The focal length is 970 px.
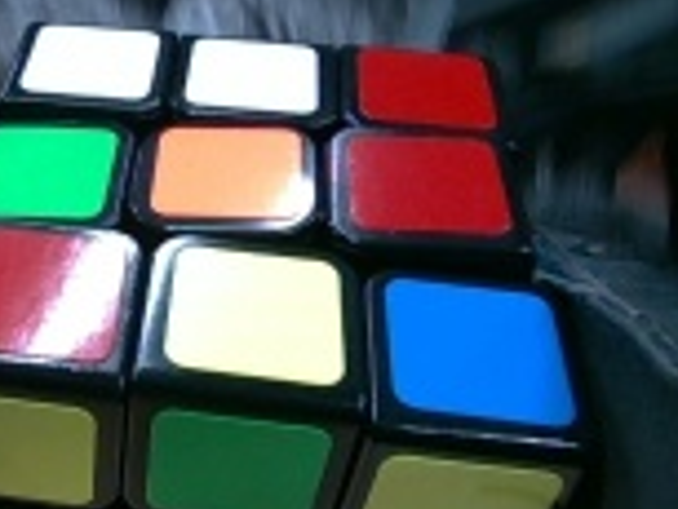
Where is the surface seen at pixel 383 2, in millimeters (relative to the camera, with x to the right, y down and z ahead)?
(6, -38, 150)

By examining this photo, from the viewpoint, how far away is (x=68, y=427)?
0.078 m

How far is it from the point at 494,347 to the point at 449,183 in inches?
0.76

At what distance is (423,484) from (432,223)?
0.94 inches

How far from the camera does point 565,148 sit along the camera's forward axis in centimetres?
15.8

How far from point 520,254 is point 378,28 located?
0.225ft

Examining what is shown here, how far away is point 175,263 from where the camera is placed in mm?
84

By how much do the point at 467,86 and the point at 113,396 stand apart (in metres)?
0.055

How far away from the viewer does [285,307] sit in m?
0.084

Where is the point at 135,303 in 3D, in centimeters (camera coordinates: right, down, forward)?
(-1.7, 0.4, 8.1)

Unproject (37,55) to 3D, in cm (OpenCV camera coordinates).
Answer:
(-3.3, -2.2, 10.2)

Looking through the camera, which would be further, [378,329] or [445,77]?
[445,77]

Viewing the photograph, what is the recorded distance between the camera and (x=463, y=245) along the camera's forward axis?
0.091m

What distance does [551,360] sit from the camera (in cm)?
8.5

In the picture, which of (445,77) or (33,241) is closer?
(33,241)

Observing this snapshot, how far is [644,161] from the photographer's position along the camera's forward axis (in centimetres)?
16.5

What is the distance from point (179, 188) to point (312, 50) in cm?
2.6

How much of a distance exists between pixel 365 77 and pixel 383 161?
14 millimetres

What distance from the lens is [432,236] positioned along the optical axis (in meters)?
0.091

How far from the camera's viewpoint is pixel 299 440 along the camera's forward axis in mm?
80
